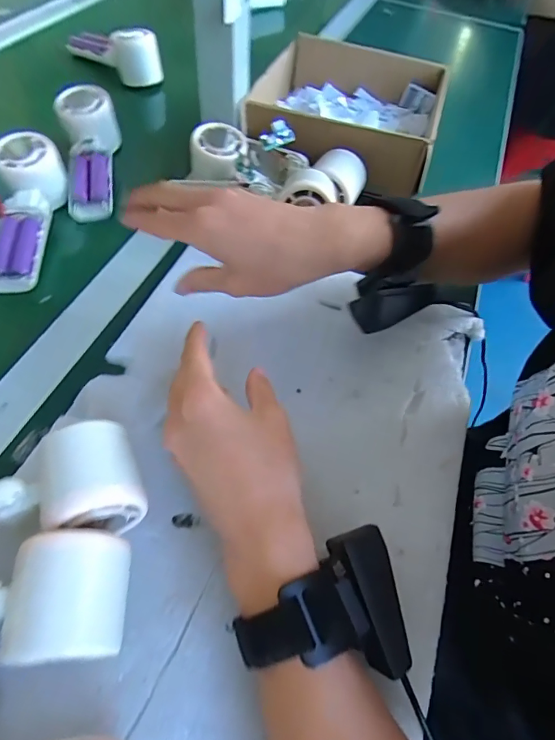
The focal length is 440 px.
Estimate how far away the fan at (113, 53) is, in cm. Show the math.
Endpoints: (67, 50), (157, 41)
Real size ≈ 12.8 cm
Size in the image = √((157 - 67)² + (50 - 41)²) = 90 px
Distance = focal length · real size / size in the image = 440 · 12.8 / 90 = 62.6 cm
